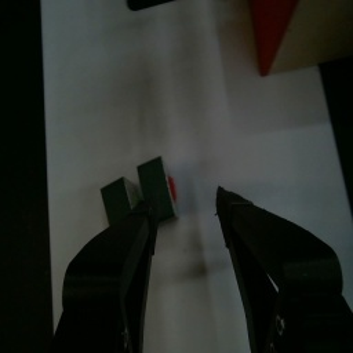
lens-to-spot at pixel (258, 155) distance:
19.8 centimetres.
lens-to-spot at pixel (280, 169) distance:
19.5 centimetres.
lens-to-spot at pixel (243, 229) distance:
10.9 centimetres.
lens-to-spot at pixel (304, 99) distance:
20.2 centimetres.
lens-to-spot at pixel (46, 334) distance:
19.3 centimetres.
lens-to-spot at pixel (137, 139) distance:
20.8 centimetres.
distance from the spot at pixel (46, 334) to the spot at pixel (137, 139):
15.6 centimetres.
